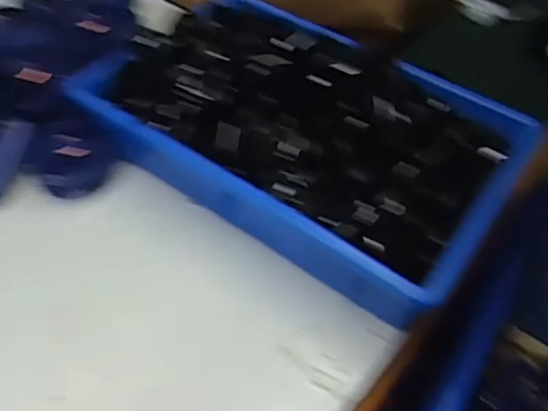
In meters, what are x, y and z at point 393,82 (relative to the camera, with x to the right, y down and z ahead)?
(0.133, -0.138, 0.625)

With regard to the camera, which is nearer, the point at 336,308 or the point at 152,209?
the point at 336,308

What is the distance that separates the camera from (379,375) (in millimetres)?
484

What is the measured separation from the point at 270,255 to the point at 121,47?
30.9 cm

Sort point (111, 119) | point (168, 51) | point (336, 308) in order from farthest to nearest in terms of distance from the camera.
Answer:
point (168, 51), point (111, 119), point (336, 308)

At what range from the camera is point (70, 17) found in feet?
2.231

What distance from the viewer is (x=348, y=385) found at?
1.535 feet

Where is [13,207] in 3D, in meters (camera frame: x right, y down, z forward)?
(-0.272, 0.002, 0.582)

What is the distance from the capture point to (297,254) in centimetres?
53.6

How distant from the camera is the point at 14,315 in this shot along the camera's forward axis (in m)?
0.546

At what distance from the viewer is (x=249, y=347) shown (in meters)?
0.527

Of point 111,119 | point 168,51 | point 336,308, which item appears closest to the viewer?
point 336,308

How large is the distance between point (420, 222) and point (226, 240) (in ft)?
0.636

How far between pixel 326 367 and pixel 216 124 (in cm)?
26.4

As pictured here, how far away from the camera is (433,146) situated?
1.734 ft

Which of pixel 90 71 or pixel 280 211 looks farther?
pixel 90 71

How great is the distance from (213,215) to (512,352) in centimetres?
83.9

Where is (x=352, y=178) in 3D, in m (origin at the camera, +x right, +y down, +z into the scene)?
(0.072, -0.025, 0.518)

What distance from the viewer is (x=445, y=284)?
46.9 centimetres

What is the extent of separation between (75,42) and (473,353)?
2.013ft

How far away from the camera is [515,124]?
1.992 ft

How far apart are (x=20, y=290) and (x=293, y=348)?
28.0 cm
